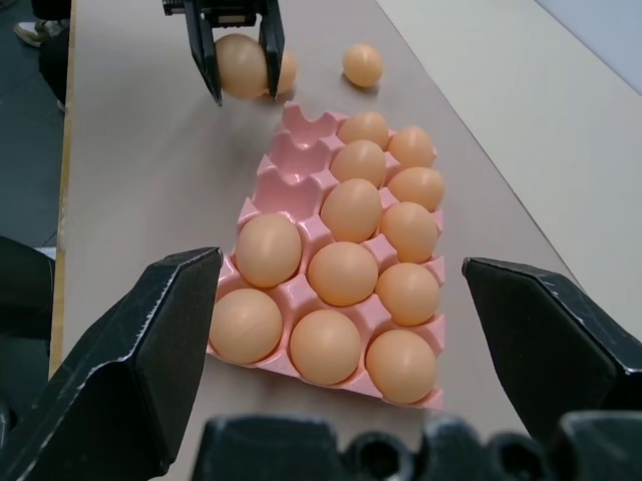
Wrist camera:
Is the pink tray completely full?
No, it is mostly full, with some empty spots at the far left.
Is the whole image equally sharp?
No, the middle of the scene is fairly clear, but the dark parts along the bottom edge are blurry.
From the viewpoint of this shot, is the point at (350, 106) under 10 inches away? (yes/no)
No
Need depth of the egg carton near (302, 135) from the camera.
I'd say 13 inches.
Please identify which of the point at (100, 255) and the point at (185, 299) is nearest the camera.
That would be the point at (185, 299).
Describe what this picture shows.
A wrist or gripper camera looks down at a pink tray of brown eggs on a pale table, with a few more eggs beyond it and another black gripper holding one of them.
